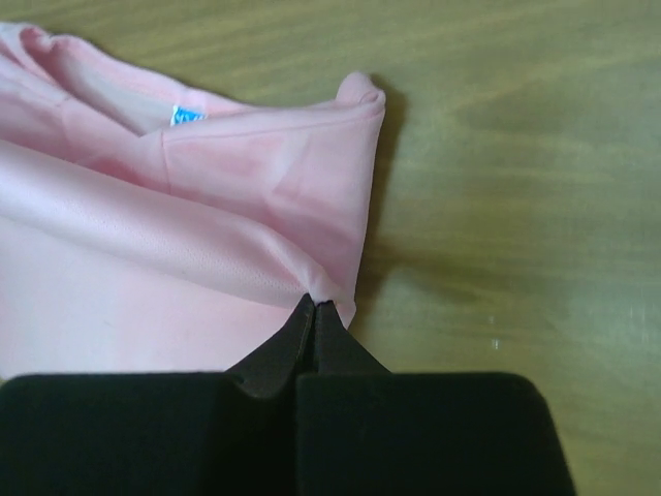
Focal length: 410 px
1. Need the closer of pixel (99,29) and pixel (628,135) to the camera. Tell me briefly.
Pixel (628,135), it seems.
2. Need the closer of pixel (158,67) and pixel (496,264) to the camera. Tell me briefly.
Pixel (496,264), it seems.
3. Need the closer of pixel (411,132) and pixel (200,48) to the camera. Tell me briefly.
Pixel (411,132), it seems.
4. Let me know the depth of pixel (61,311). Give it in cm. Tell me briefly.
That's 24.9 centimetres.
5. How far off is pixel (158,67) from pixel (628,135) (cm)? Tell me briefly.
approx 20.3 centimetres
6. I need the actual distance from pixel (411,132) to pixel (61,311), not the on-screen one. Give it in cm. Tell me briefly.
It's about 23.5 centimetres.
